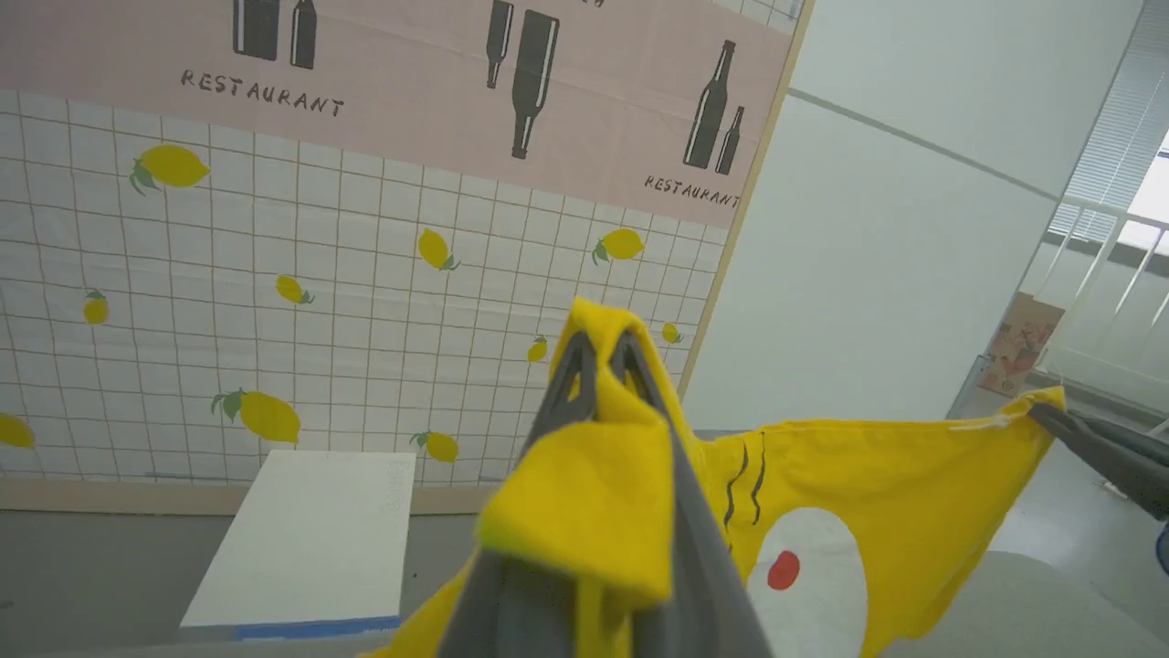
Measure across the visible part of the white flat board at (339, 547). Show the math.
True size: about 22.3 cm
Endpoints: (219, 544), (405, 550)
Size in the image = sqrt((405 - 219)^2 + (550 - 544)^2) = 186 px
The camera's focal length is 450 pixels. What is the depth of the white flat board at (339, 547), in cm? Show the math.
Depth = focal length * true size / size in the image = 450 * 22.3 / 186 = 54.0 cm
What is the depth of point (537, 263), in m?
0.681
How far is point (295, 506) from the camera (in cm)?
60.6
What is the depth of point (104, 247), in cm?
52.1
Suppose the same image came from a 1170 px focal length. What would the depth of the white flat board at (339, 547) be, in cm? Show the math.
Depth = focal length * true size / size in the image = 1170 * 22.3 / 186 = 140.3 cm
